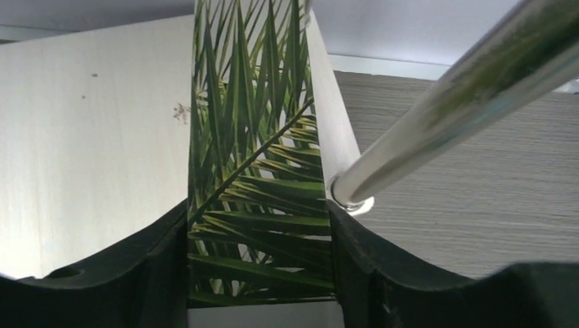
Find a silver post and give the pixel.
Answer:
(492,86)

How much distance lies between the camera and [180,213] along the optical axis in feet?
0.384

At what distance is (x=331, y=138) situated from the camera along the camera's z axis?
30.0cm

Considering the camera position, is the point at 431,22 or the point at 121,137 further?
the point at 431,22

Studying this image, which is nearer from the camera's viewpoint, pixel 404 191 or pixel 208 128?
pixel 208 128

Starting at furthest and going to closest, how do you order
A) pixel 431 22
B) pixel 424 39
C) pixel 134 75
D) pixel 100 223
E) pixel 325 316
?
pixel 424 39 → pixel 431 22 → pixel 134 75 → pixel 100 223 → pixel 325 316

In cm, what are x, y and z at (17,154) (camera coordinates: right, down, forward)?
(-20.3, -0.7, 26.5)

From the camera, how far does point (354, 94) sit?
1.280 ft

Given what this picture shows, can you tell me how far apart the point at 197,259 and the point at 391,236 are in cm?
28.2

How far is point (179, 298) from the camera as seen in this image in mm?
100

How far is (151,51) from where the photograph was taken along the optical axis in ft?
0.993

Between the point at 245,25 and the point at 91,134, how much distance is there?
20.5cm

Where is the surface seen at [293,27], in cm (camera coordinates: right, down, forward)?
(0.1, -4.6, 12.7)

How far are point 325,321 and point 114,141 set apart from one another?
0.775ft

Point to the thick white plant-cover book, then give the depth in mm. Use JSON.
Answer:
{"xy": [258, 164], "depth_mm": 112}

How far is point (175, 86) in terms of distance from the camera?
0.974 feet

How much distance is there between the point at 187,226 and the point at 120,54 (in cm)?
24.5

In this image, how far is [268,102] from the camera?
11.8 cm

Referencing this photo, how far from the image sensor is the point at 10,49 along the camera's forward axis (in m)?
0.288
